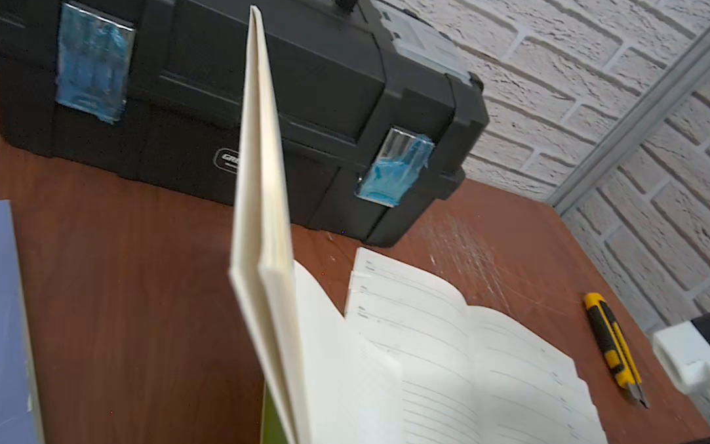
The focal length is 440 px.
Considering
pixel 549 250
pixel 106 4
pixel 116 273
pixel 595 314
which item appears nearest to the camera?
pixel 106 4

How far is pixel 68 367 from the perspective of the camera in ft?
0.843

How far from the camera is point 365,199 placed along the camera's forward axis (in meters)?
0.430

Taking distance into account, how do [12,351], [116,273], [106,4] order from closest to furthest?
[12,351] → [106,4] → [116,273]

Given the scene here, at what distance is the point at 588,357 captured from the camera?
0.558 m

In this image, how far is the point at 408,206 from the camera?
0.446 m

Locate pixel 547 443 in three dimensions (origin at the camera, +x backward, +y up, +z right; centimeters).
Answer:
(-41.1, -18.2, 16.6)

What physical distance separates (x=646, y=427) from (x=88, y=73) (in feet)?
2.058

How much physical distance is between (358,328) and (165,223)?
0.618ft

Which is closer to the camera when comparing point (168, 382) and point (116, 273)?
point (168, 382)

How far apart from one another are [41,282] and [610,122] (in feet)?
2.772

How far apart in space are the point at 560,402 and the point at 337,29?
0.392 metres

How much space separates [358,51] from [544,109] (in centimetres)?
50.3

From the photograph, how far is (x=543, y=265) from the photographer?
2.185 feet

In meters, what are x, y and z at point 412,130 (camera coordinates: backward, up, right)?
(-0.387, 0.074, 0.047)

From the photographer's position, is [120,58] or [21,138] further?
[21,138]

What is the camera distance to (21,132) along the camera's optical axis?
1.078 feet

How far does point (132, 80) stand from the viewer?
0.306 meters

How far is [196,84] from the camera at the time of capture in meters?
0.321

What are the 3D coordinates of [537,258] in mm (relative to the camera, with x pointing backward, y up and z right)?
(-675, -50, 259)

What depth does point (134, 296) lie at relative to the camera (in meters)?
0.309

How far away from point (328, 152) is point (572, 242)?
1.818ft

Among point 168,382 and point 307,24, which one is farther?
point 307,24
